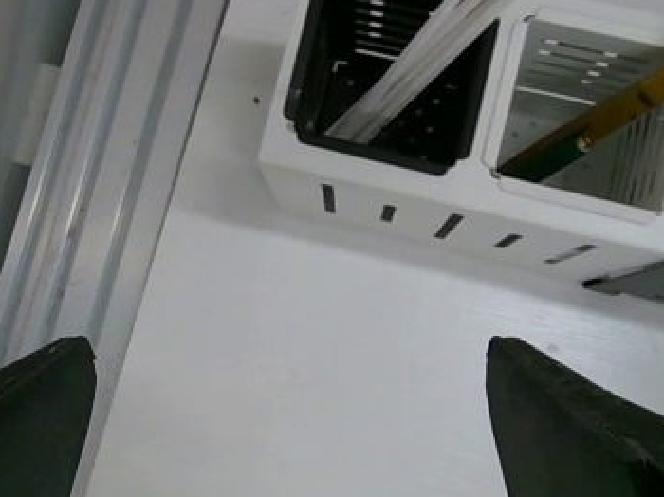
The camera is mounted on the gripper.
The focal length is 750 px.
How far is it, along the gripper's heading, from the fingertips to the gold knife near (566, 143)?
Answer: 198 mm
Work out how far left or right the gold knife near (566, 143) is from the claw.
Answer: right 132 mm
